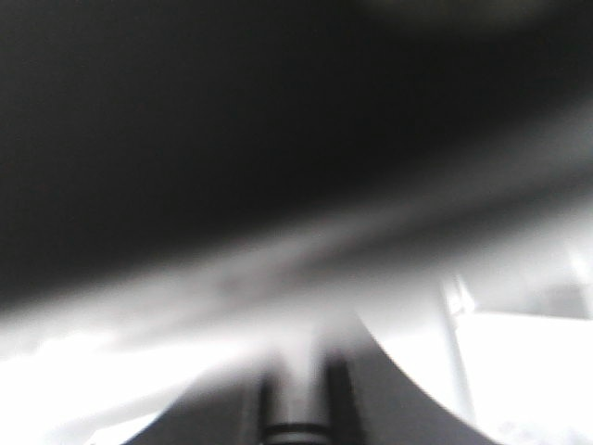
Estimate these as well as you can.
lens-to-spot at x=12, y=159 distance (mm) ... 88
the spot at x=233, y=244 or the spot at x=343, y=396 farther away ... spot at x=233, y=244
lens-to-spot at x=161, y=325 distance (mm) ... 155
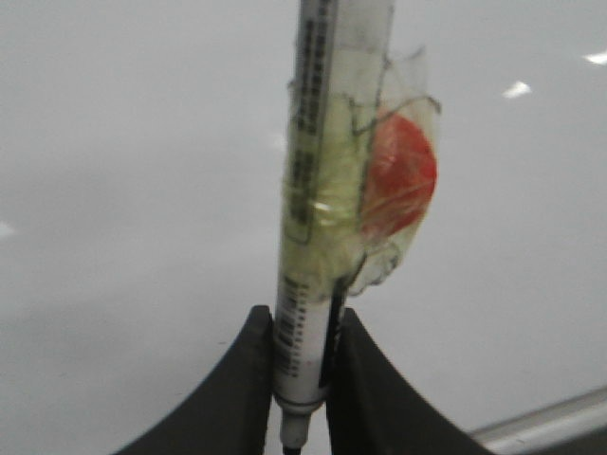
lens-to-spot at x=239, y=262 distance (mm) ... 216
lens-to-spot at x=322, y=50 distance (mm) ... 70
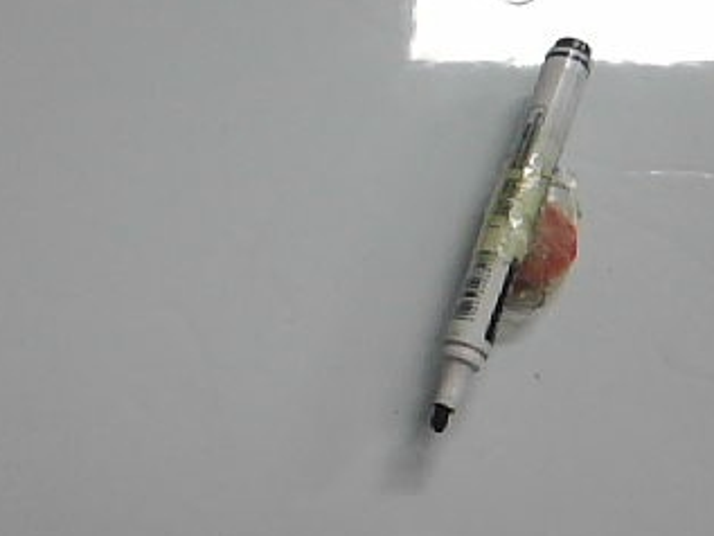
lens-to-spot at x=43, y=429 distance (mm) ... 335
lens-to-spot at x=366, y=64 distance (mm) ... 387
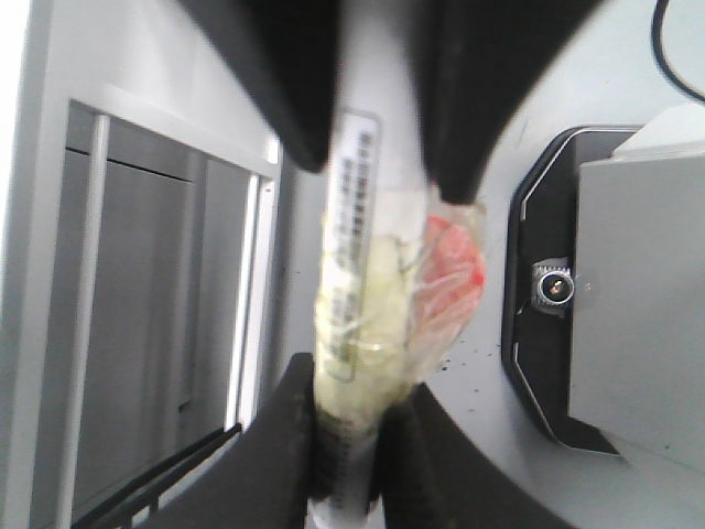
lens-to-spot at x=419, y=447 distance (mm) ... 78
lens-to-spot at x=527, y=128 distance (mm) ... 970
